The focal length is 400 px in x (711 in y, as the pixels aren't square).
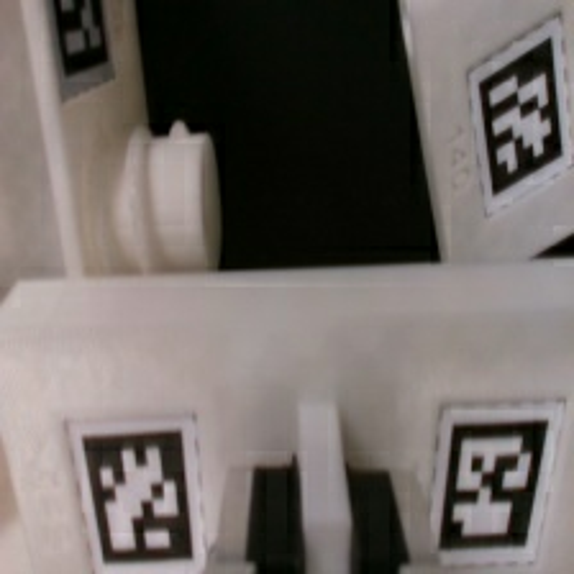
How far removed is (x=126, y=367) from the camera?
0.231 ft

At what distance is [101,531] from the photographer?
0.259 feet

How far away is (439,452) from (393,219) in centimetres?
6.4

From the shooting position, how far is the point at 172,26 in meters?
0.12

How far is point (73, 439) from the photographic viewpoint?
0.241 ft

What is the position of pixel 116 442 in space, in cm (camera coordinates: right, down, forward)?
(-3.2, 1.6, 7.4)

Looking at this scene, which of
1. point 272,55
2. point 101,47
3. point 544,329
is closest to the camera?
point 544,329

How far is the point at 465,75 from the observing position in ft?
0.36

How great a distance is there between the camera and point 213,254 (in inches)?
3.98

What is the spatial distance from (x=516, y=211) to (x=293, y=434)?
0.08 meters

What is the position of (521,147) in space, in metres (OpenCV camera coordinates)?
(0.065, -0.021, 0.114)

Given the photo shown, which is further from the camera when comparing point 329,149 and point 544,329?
point 329,149

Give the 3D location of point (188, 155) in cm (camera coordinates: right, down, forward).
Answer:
(-2.4, -1.7, 9.3)

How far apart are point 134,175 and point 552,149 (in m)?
0.11

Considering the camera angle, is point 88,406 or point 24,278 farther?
point 24,278

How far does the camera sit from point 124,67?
4.40 inches

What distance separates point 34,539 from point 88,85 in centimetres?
5.5

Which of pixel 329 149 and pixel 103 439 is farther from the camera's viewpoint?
pixel 329 149

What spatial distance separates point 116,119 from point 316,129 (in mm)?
57

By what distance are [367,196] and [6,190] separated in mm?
116

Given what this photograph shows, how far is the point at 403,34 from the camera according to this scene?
117mm

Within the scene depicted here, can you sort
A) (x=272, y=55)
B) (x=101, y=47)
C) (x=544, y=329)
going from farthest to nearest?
(x=272, y=55)
(x=101, y=47)
(x=544, y=329)

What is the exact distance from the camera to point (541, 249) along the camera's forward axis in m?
0.12
